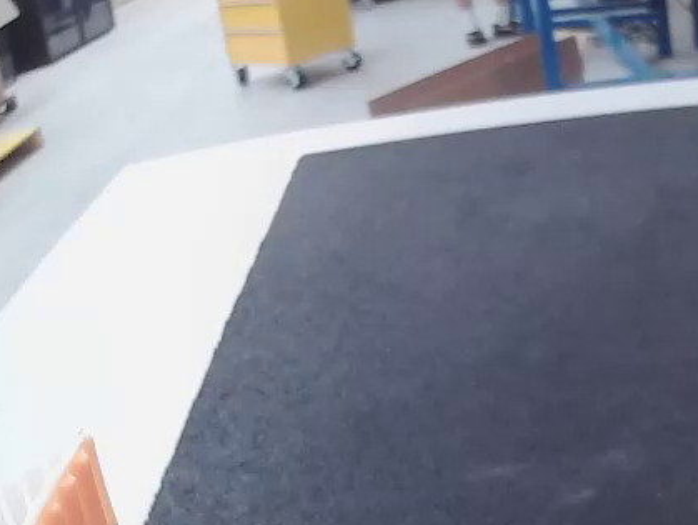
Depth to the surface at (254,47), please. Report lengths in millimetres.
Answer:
About 5191 millimetres.
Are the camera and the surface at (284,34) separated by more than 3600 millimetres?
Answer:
yes
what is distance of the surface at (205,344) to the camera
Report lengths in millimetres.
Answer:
Roughly 637 millimetres from the viewpoint.
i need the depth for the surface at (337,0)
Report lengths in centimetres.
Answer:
The surface at (337,0) sits about 508.8 centimetres away.
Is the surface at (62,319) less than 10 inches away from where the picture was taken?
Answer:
no
